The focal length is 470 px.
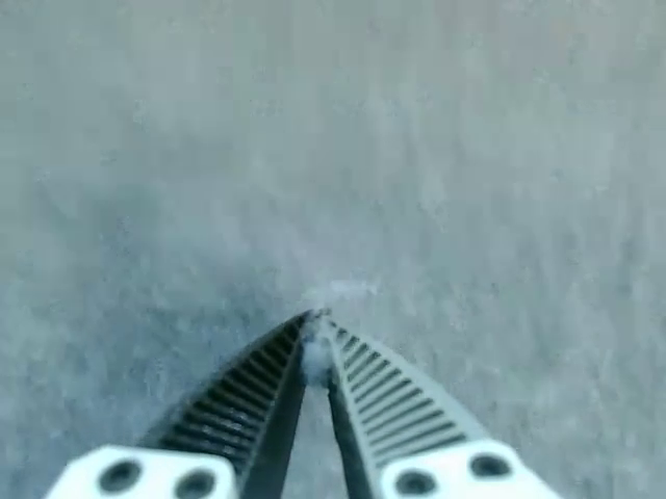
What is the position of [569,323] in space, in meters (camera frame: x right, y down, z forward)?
(0.085, 0.026, 0.169)

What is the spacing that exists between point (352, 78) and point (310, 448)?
0.167 meters

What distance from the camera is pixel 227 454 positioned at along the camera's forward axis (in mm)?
82

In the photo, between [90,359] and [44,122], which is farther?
[44,122]

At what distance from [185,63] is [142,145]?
52 millimetres

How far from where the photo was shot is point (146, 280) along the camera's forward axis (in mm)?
188

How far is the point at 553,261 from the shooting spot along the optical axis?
18.0 cm

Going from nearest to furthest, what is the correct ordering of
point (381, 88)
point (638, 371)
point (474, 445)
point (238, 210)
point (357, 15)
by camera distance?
point (474, 445) → point (638, 371) → point (238, 210) → point (381, 88) → point (357, 15)

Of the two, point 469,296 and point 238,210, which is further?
point 238,210

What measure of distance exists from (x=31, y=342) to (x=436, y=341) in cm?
15.2

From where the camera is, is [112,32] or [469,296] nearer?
[469,296]

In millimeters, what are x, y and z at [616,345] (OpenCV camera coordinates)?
(99, 33, 165)

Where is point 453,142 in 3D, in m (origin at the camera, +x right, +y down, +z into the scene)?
(0.053, -0.048, 0.208)

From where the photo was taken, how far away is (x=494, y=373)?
0.163 metres

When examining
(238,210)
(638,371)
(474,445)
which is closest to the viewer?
(474,445)

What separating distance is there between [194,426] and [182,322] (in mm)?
99

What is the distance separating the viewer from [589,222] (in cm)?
18.6

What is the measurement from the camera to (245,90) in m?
0.230

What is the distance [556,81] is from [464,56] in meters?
0.044

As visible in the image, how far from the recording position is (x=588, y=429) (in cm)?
15.3

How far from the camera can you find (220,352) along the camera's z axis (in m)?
0.173

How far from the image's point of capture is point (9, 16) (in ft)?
0.869

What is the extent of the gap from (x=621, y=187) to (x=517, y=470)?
0.162 metres
